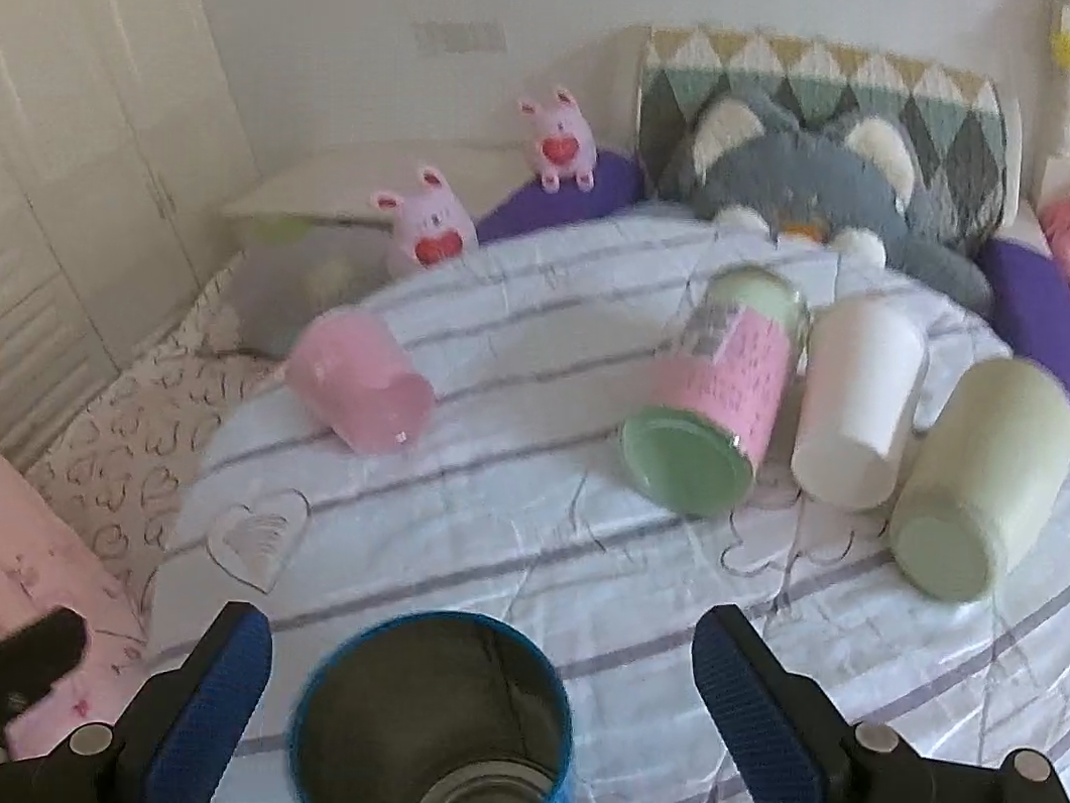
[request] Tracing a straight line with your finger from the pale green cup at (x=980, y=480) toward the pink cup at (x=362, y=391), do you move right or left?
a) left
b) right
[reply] a)
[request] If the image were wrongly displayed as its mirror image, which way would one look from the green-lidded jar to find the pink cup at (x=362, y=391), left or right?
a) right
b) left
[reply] a)
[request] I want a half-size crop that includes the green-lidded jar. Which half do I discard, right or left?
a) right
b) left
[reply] b)
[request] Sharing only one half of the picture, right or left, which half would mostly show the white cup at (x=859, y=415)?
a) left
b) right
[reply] b)
